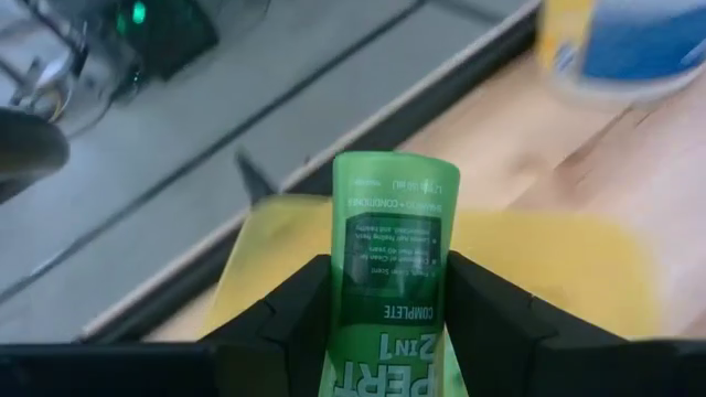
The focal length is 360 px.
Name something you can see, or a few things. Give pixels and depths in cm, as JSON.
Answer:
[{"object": "yellow bin", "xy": [552, 265], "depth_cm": 21.0}, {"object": "bright green mini bottle", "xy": [394, 248], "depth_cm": 8.5}]

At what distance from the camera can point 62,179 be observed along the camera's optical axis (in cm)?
229.4

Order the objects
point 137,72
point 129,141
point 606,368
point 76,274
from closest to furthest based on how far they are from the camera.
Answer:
point 606,368 < point 76,274 < point 129,141 < point 137,72

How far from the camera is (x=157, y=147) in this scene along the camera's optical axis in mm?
2185

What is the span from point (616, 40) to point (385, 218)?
22.3 centimetres

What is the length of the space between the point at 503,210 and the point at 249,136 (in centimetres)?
189.6

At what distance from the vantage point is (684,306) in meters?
0.180

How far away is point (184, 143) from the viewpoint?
6.926 feet

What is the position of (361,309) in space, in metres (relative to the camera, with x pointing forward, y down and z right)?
(0.085, 0.025, 0.001)

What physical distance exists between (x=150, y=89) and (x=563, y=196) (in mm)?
3048

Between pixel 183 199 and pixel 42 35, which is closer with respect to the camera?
pixel 183 199

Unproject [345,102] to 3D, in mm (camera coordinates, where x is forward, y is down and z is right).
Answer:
(1886, -528, -51)

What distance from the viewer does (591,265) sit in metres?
0.204

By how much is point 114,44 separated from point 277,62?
1.149 m

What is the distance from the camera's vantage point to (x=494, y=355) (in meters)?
0.071

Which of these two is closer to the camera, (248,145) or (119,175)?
(248,145)

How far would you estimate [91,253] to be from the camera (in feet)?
5.965

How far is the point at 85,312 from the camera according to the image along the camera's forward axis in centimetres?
160.5
